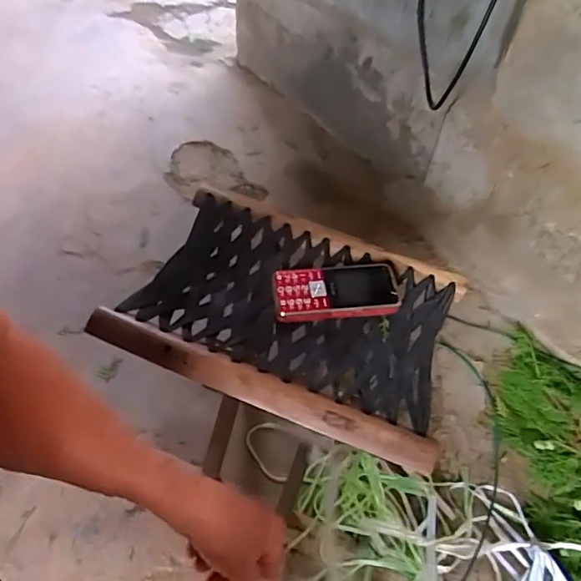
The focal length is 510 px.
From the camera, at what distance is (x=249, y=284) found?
529 mm

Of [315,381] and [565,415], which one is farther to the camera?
[565,415]

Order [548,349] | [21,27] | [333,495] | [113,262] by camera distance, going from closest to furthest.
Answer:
1. [333,495]
2. [548,349]
3. [113,262]
4. [21,27]

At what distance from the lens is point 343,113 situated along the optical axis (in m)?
1.242

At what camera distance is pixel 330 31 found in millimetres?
1165

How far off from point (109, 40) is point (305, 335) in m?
1.385

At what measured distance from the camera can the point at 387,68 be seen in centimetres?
103.0

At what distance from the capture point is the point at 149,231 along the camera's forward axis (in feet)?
3.310

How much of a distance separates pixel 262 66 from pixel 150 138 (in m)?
0.398

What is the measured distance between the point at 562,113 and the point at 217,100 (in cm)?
88.1

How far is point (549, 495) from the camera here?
719 millimetres

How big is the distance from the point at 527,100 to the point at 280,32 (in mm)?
709

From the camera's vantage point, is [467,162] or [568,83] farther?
[467,162]

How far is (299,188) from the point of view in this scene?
1.168 m

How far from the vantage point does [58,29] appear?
1546 mm

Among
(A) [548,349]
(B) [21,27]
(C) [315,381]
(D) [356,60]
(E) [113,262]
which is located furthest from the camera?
(B) [21,27]

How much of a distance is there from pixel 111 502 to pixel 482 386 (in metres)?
0.581

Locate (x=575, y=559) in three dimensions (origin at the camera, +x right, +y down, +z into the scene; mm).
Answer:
(368, 348, 657)

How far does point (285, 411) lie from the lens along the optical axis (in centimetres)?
42.4

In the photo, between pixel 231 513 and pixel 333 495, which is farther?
pixel 333 495

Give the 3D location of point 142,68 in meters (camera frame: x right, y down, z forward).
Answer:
(-0.414, -0.622, 1.422)

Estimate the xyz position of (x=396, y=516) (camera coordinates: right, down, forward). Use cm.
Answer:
(13.8, 29.4, 66.1)

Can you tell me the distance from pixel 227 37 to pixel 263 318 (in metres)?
1.381
